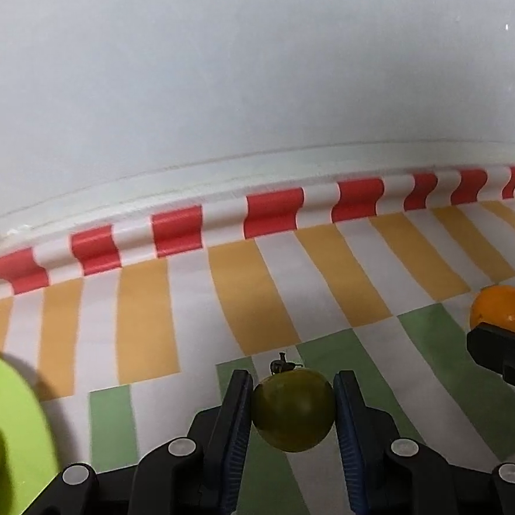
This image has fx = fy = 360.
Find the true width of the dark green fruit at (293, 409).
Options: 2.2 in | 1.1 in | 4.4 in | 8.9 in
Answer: 1.1 in
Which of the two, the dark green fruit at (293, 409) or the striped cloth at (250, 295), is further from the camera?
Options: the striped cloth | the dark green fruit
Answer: the striped cloth
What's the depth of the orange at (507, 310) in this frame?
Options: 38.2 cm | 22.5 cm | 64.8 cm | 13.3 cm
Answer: 13.3 cm
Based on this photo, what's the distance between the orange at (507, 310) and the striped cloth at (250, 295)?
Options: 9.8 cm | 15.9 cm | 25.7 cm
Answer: 15.9 cm
